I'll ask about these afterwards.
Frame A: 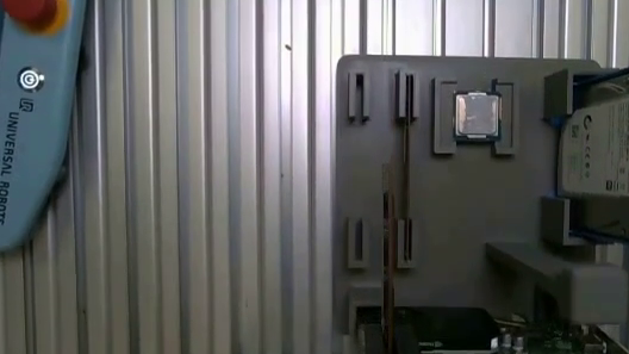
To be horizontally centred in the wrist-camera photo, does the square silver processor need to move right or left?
Left.
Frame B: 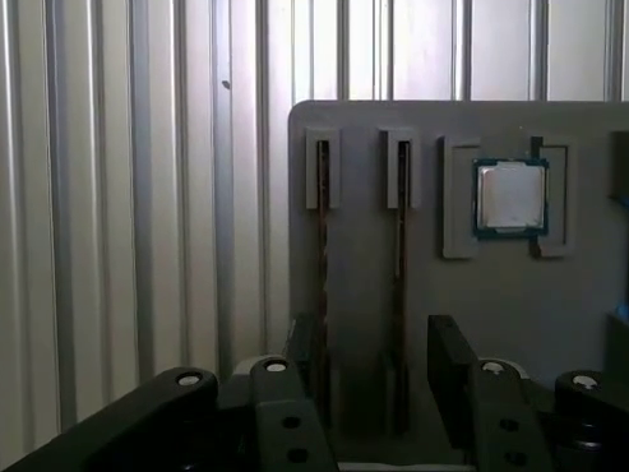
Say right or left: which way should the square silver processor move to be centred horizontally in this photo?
Left.
